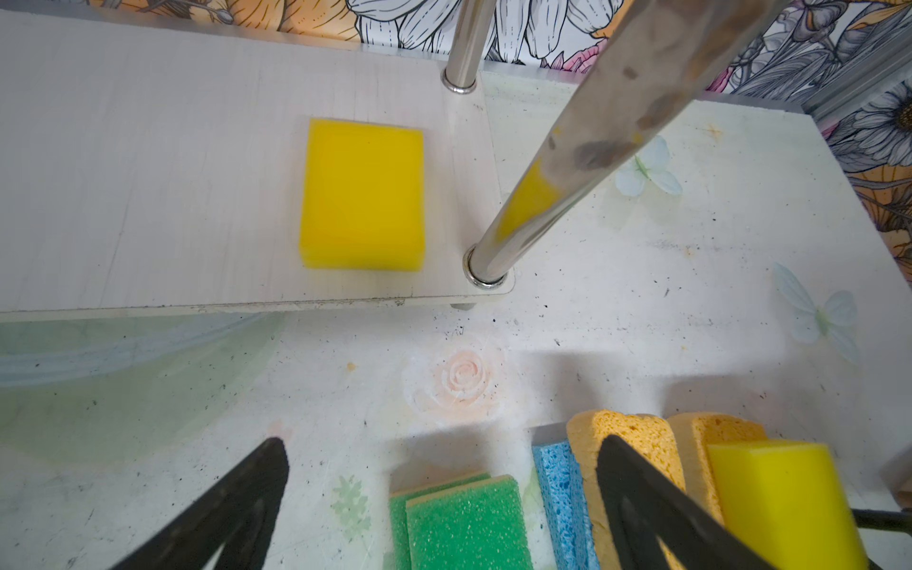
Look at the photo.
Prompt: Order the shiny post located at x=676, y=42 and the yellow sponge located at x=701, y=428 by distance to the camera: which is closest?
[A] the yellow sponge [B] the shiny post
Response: B

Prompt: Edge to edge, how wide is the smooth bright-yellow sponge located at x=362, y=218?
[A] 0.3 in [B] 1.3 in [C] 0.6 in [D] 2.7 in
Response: D

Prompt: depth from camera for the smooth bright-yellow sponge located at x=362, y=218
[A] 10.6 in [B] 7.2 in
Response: B

